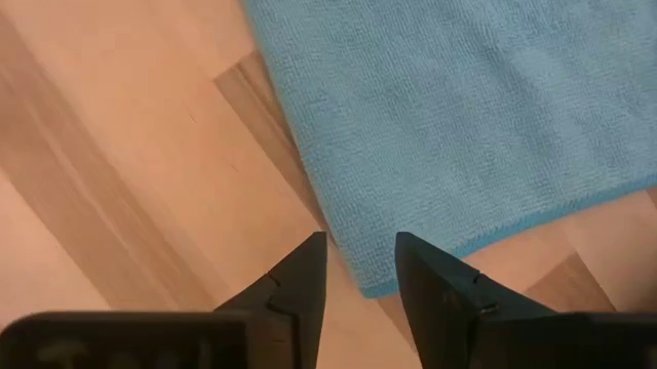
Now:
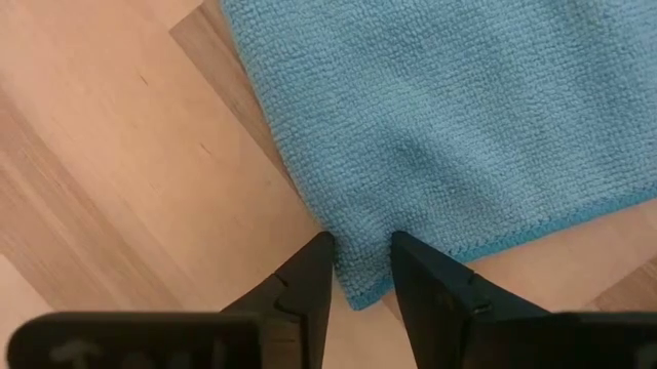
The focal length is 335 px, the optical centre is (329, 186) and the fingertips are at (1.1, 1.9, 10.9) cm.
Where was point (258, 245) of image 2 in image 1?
[273, 246]
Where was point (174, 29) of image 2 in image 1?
[217, 78]
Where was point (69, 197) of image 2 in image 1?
[123, 204]
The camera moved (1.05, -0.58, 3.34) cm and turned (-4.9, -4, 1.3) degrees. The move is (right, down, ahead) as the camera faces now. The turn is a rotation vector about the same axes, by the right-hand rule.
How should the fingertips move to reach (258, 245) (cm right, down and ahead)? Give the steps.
Same point in image 1: (273, 246)
Lens distortion: small
Without the rotation = (273, 246) rotated by (4.9, 4, -1.3) degrees = (298, 217)
Parallax in x = 298 - 258 = 40 px
Pixels from centre = 298 - 329 = -31 px
Depth = (focal length * move right - pixels from centre * move ahead) / parallax = (335 * 1.05 - (-31) * 3.34) / 40 = (351.75 - (-103.54)) / 40 = 455.29 / 40 = 11.4 cm
Right of the camera = (x - centre x) * depth / focal length = (258 - 329) * 11.4 / 335 = -2.4 cm
Down from the camera = (y - centre y) * depth / focal length = (245 - 186) * 11.4 / 335 = 2.0 cm
From the fingertips = (right, down, depth) - fingertips = (-2.4, 2.0, 11.4) - (1.1, 1.9, 10.9) = (-3.5, 0.1, 0.5) cm
If I closed now, would that point be between the fingertips? maybe
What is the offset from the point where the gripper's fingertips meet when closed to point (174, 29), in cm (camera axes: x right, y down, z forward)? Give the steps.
Same point in image 1: (217, 78)
Lens distortion: small
Without the rotation = (217, 78) rotated by (4.9, 4, -1.3) degrees = (237, 50)
Parallax in x = 237 - 174 = 63 px
Pixels from centre = 237 - 329 = -92 px
Depth = (focal length * move right - pixels from centre * move ahead) / parallax = (335 * 1.05 - (-92) * 3.34) / 63 = (351.75 - (-307.28)) / 63 = 659.03 / 63 = 10.5 cm
Right of the camera = (x - centre x) * depth / focal length = (174 - 329) * 10.5 / 335 = -4.9 cm
Down from the camera = (y - centre y) * depth / focal length = (29 - 186) * 10.5 / 335 = -4.9 cm
From the fingertips = (right, down, depth) - fingertips = (-4.9, -4.9, 10.5) - (1.1, 1.9, 10.9) = (-6.0, -6.8, -0.4) cm
If I closed now, would that point be between the fingertips? no
